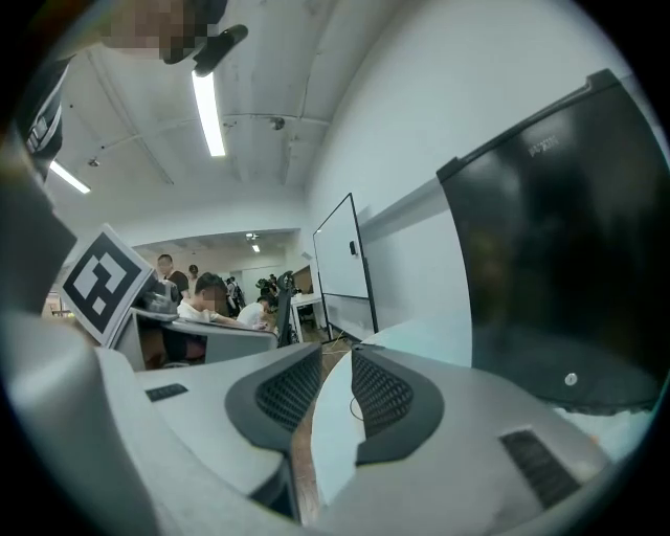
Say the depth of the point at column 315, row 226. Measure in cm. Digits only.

267.8

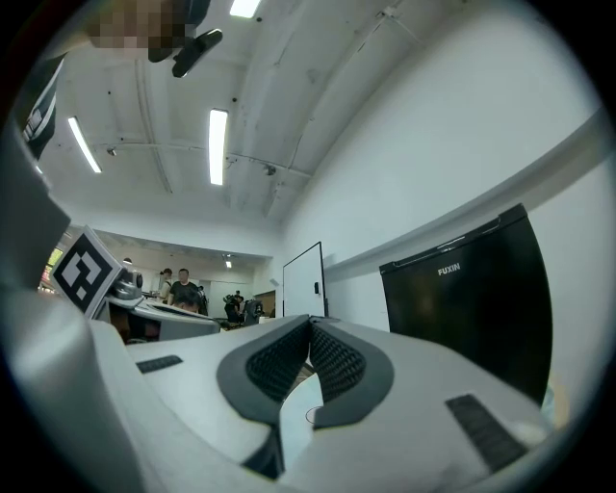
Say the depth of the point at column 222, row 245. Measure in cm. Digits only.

279.8

